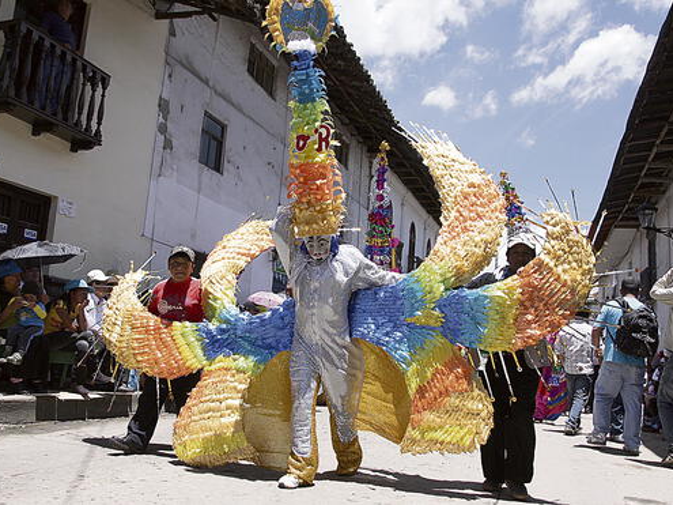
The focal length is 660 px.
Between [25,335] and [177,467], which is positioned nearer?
[177,467]

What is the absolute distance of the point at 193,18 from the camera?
12031mm

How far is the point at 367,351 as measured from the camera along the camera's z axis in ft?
13.6

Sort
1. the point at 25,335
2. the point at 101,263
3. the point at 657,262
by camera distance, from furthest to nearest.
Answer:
1. the point at 657,262
2. the point at 101,263
3. the point at 25,335

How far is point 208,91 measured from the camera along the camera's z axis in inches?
490

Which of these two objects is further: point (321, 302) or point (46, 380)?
point (46, 380)

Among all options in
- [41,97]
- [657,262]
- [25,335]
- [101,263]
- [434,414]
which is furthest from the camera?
[657,262]

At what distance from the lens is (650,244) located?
16.2m

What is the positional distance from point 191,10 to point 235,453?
31.1ft

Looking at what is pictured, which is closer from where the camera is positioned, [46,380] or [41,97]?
[46,380]

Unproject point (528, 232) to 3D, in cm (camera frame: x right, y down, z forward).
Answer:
(122, -13, 418)

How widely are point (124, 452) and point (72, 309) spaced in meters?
3.28

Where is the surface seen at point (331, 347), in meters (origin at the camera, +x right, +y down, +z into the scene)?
(-0.03, 0.58, 3.98)

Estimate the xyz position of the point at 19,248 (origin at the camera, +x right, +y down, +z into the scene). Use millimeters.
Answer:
(-3546, -45, 7327)

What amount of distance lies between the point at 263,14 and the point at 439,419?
33.1 ft

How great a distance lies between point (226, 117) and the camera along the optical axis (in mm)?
13043

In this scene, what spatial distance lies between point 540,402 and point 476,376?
20.9 feet

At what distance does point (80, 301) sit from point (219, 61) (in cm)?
691

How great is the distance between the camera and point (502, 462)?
3.93m

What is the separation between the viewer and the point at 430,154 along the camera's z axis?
174 inches

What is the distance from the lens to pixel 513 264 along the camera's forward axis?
4.19 m

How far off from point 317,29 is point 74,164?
20.7ft

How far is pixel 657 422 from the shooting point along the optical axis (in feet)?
29.7
